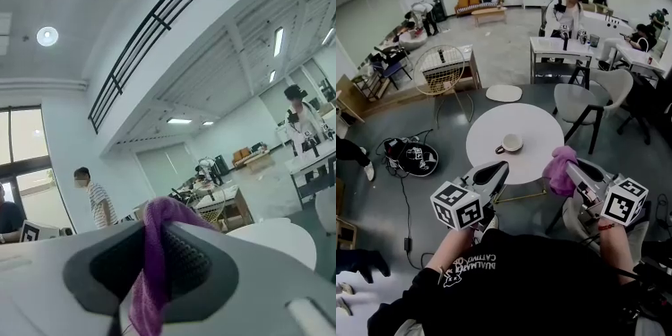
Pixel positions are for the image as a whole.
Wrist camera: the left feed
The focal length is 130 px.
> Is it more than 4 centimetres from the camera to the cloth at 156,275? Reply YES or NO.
YES.
